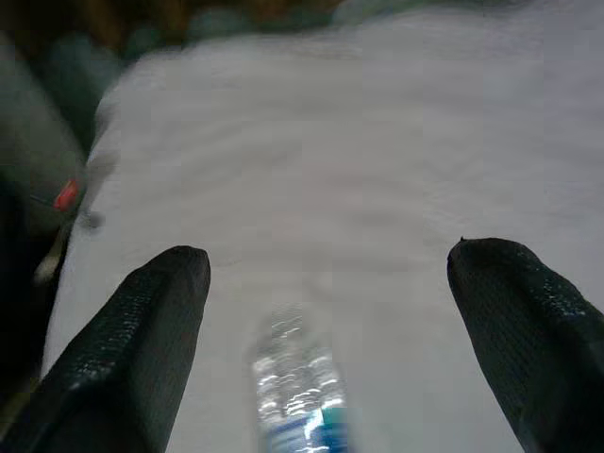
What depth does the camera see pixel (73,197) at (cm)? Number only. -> 52.1
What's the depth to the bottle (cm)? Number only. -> 31.5
